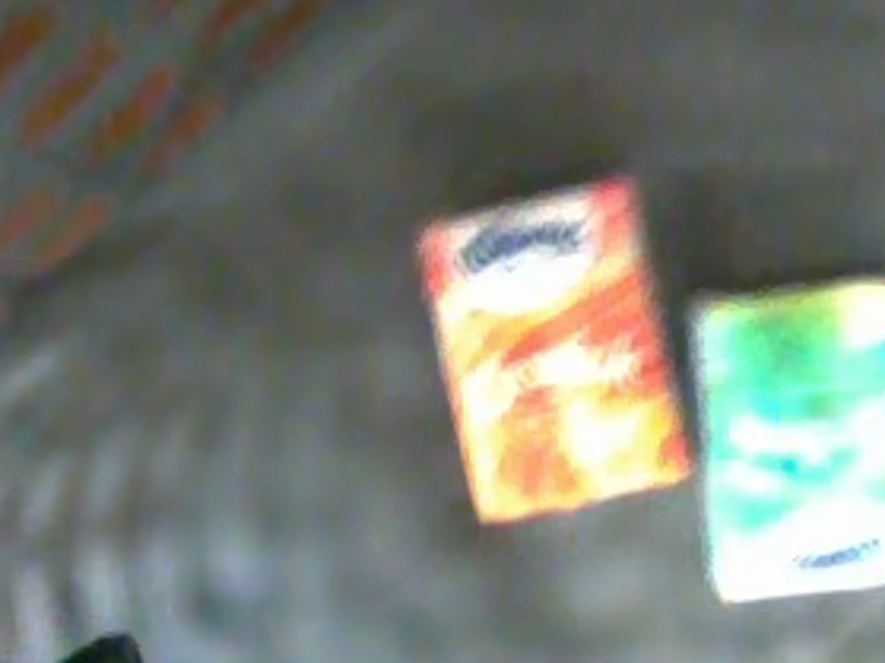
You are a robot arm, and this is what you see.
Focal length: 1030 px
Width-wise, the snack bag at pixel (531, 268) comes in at 5.1 cm.
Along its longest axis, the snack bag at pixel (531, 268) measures 7.2 cm.
